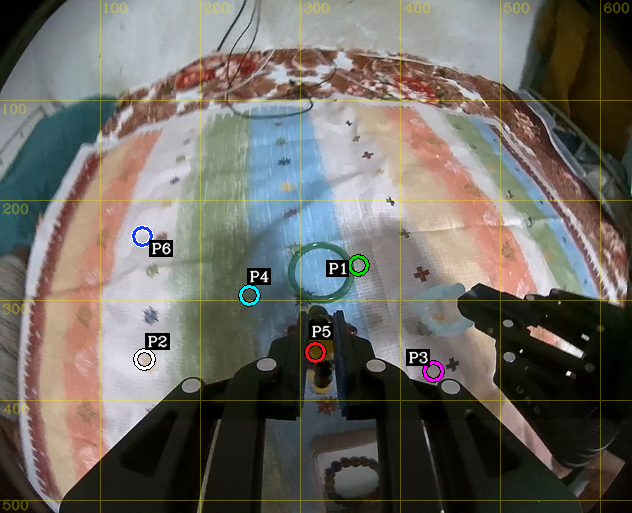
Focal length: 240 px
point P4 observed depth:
26 centimetres
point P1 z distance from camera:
28 centimetres
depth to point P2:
20 centimetres
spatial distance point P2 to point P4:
15 centimetres
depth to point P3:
22 centimetres
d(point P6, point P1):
31 centimetres
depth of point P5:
11 centimetres
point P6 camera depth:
28 centimetres
